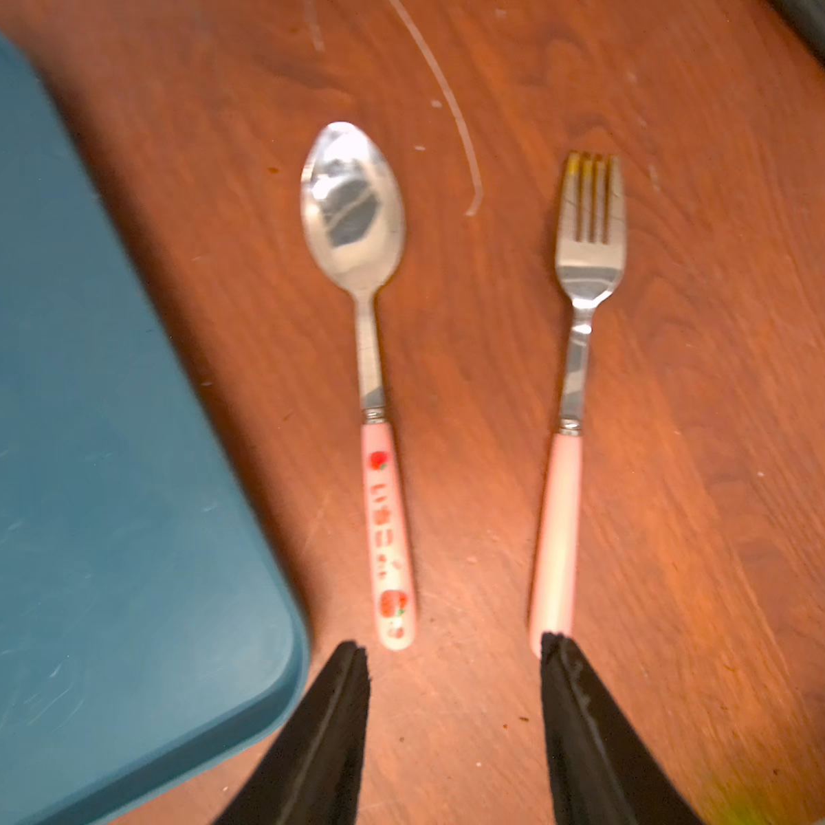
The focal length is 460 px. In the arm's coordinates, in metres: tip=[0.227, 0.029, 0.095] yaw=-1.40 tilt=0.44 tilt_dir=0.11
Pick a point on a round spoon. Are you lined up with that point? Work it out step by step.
Round spoon: at (350, 187)
Going straight down, the gripper lands at: (456, 537)
Error right in the picture: about -0.039 m
Error up in the picture: about 0.121 m
Picture right, in the arm's axes = (cos(yaw), sin(yaw)) = (cos(-1.40), sin(-1.40)) = (0.170, -0.985)
Picture up, in the arm's axes = (-sin(yaw), cos(yaw)) = (0.985, 0.170)
Move = error right * picture right + error up * picture up = -0.039 * (0.170, -0.985) + 0.121 * (0.985, 0.170) = (0.113, 0.059) m
New position = tip + move = (0.227, 0.029) + (0.113, 0.059) = (0.340, 0.088) m
Distance to move = sqrt(0.113^2 + 0.059^2) = 0.127 m
Lined up (within 0.02 m)? 0.127 >= 0.02, so no
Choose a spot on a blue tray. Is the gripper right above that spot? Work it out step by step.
Blue tray: at (66, 634)
Going straight down, the gripper lands at: (456, 537)
Error right in the picture: about -0.149 m
Error up in the picture: about -0.034 m
Picture right, in the arm's axes = (cos(yaw), sin(yaw)) = (cos(-1.40), sin(-1.40)) = (0.170, -0.985)
Picture up, in the arm's axes = (-sin(yaw), cos(yaw)) = (0.985, 0.170)
Move = error right * picture right + error up * picture up = -0.149 * (0.170, -0.985) + (-0.034) * (0.985, 0.170) = (-0.059, 0.141) m
New position = tip + move = (0.227, 0.029) + (-0.059, 0.141) = (0.168, 0.170) m
Distance to move = sqrt((-0.059)^2 + 0.141^2) = 0.153 m
Lined up (within 0.02 m)? 0.153 >= 0.02, so no
